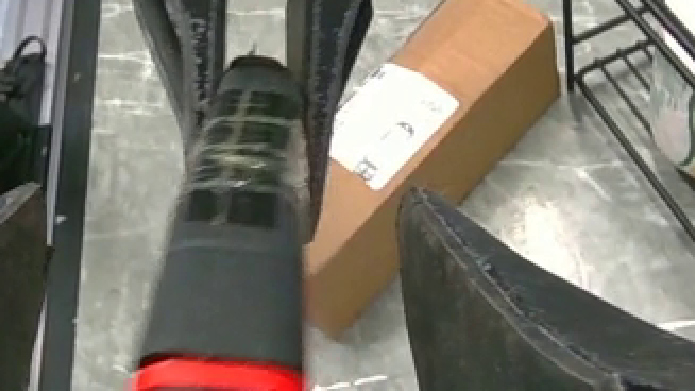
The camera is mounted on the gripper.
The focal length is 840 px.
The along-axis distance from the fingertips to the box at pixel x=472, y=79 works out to 0.254 m.
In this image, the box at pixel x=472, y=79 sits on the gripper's right.
